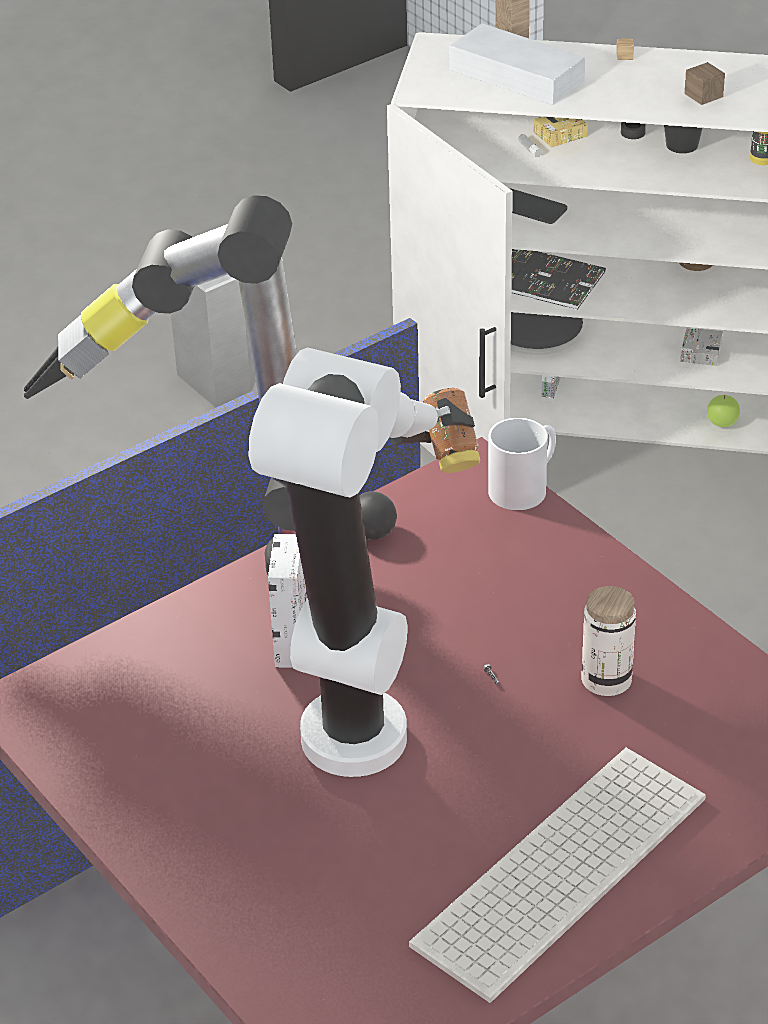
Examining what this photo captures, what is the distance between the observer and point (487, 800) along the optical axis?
2.954 m

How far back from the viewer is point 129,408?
4.737m

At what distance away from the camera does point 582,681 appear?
3108 mm

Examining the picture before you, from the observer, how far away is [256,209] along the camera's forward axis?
9.630ft

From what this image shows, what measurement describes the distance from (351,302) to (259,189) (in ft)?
1.736

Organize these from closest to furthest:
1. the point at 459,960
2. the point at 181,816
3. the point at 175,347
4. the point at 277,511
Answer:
the point at 459,960
the point at 181,816
the point at 277,511
the point at 175,347

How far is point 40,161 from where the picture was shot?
5.507 meters

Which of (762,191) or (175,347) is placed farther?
(175,347)

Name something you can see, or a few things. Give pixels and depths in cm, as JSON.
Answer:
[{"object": "mug", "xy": [519, 462], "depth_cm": 334.3}, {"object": "jar", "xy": [608, 641], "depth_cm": 302.1}]

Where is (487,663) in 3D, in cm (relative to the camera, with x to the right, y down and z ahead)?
(14.5, 21.2, 315.1)

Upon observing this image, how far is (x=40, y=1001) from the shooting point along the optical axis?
3.562 metres

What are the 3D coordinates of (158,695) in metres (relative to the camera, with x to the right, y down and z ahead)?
(-0.312, 0.254, 3.120)

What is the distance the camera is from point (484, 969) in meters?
2.721

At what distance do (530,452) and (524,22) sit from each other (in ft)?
5.751

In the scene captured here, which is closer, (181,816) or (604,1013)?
(181,816)

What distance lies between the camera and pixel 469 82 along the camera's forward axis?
4249 mm

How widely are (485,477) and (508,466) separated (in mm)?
117

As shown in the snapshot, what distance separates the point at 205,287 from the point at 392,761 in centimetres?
177.1
